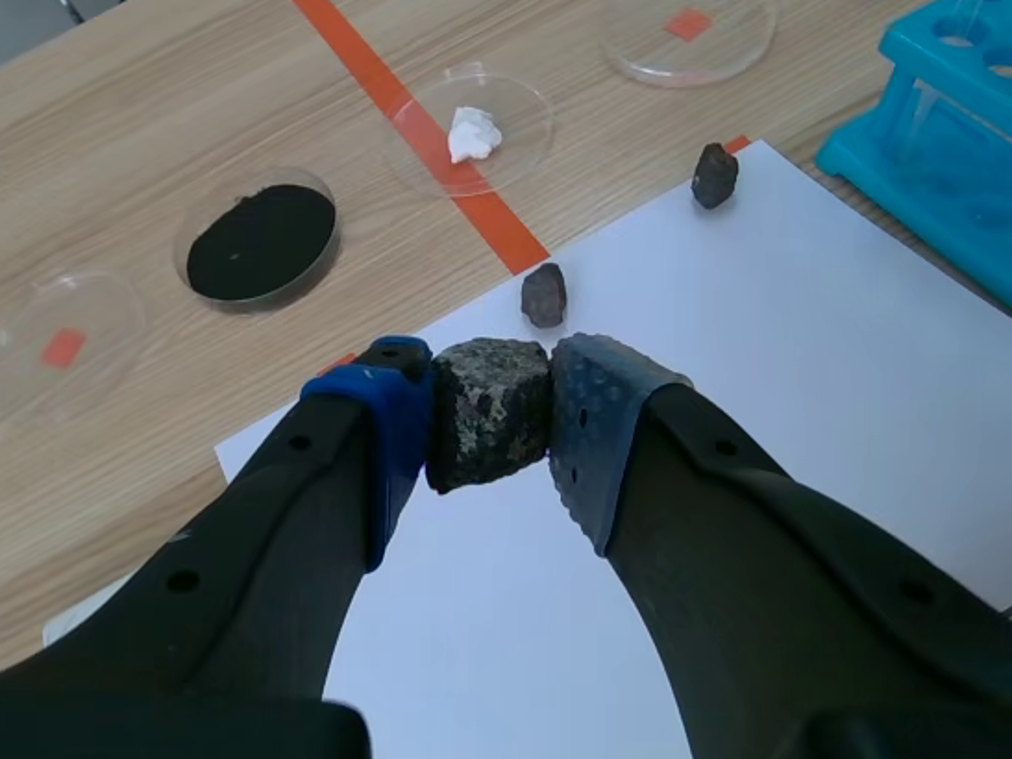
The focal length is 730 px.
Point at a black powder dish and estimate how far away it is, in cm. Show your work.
Pixel: (269, 247)
Opposite edges: (208, 297), (330, 198)
Apparent span = √((330 − 208)² + (297 − 198)²) = 157 px
Actual span ≈ 8.1 cm
Depth = focal length × actual span ÷ apparent span = 730 × 8.1 ÷ 157 = 37.7 cm
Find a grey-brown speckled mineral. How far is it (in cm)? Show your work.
Pixel: (491, 417)
Opposite edges: (485, 481), (495, 339)
Apparent span = √((495 − 485)² + (481 − 339)²) = 142 px
Actual span ≈ 2.9 cm
Depth = focal length × actual span ÷ apparent span = 730 × 2.9 ÷ 142 = 14.9 cm
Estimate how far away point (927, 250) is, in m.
0.302
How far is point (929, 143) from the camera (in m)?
0.302
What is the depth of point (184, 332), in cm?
36.0
